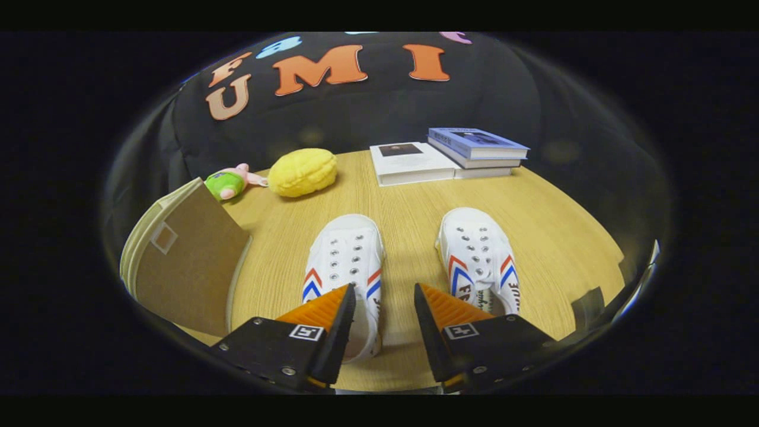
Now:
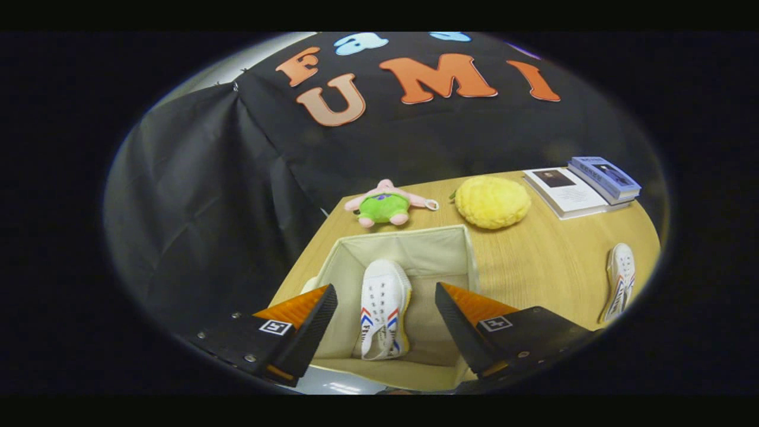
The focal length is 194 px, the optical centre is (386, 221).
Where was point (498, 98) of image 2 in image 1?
[368, 82]
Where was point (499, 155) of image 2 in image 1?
[361, 138]
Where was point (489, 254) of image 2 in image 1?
[276, 223]
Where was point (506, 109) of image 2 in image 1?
[373, 92]
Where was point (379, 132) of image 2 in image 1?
[253, 122]
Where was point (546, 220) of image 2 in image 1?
[361, 187]
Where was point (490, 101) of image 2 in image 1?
[357, 86]
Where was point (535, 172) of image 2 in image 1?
[382, 146]
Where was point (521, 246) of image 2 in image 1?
[312, 211]
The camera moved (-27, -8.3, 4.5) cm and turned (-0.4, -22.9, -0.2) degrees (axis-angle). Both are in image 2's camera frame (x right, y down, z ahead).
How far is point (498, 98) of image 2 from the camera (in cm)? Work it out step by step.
Match in image 1: (368, 82)
Lens distortion: too large to triangulate
Estimated depth ≈ 48.3 cm
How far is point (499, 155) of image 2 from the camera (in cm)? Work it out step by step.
Match in image 1: (361, 138)
Lens distortion: too large to triangulate
Estimated depth ≈ 64.9 cm
